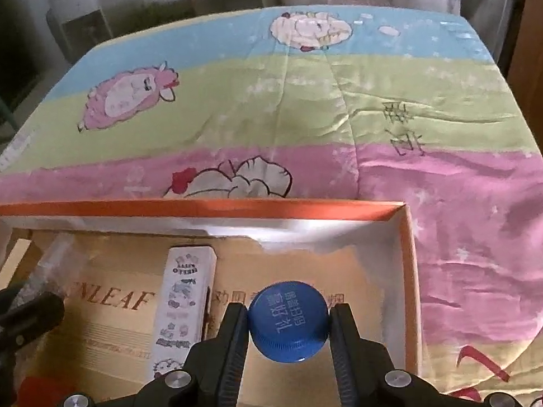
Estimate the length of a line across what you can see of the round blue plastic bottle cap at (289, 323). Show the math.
Physical span ≈ 2.9 cm
Edges: (285, 282), (293, 363)
Apparent span = √((293 − 285)² + (363 − 282)²) = 81 px
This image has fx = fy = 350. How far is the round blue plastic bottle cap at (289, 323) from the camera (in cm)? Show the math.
Depth = focal length × physical span / apparent span = 350 × 2.9 / 81 = 12.5 cm
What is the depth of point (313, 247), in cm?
17.3
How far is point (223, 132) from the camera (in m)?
0.240
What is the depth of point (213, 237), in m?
0.185
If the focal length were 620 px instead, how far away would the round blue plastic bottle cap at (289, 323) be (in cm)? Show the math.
Depth = focal length × physical span / apparent span = 620 × 2.9 / 81 = 22.2 cm
